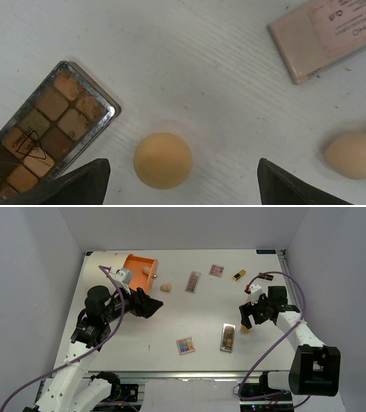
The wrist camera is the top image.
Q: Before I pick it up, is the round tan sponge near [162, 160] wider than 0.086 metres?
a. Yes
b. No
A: b
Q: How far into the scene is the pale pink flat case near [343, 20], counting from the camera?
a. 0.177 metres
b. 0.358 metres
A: a
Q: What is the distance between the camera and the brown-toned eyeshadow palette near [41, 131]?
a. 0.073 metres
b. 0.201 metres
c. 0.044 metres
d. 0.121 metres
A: b
